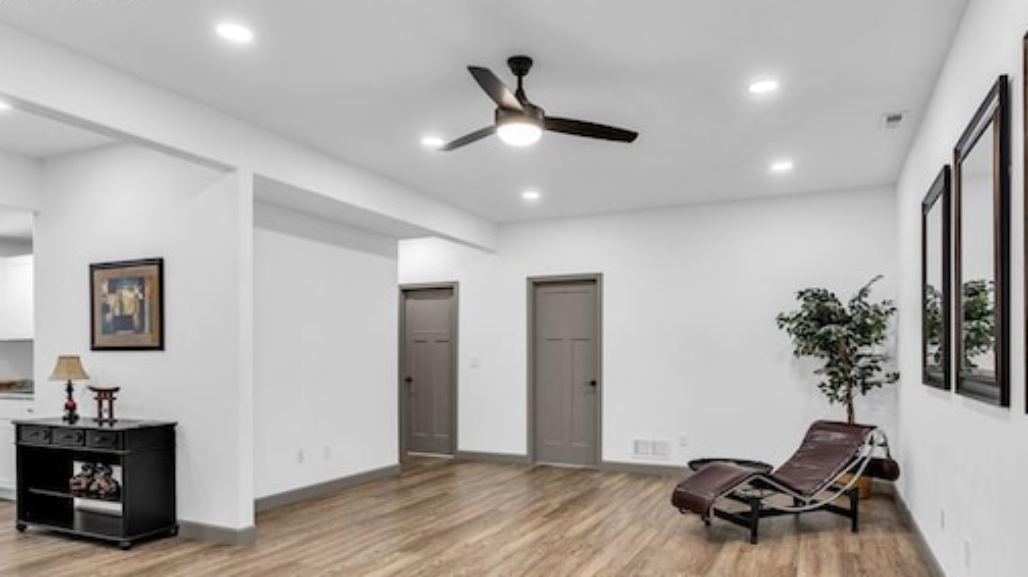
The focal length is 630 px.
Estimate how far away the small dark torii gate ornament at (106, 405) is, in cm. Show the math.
Endpoints: (110, 385), (110, 425)
Physical size ≈ 28.8 cm
Apparent size = 425 - 385 = 40 px
Distance = focal length * physical size / apparent size = 630 * 28.8 / 40 = 453.6 cm
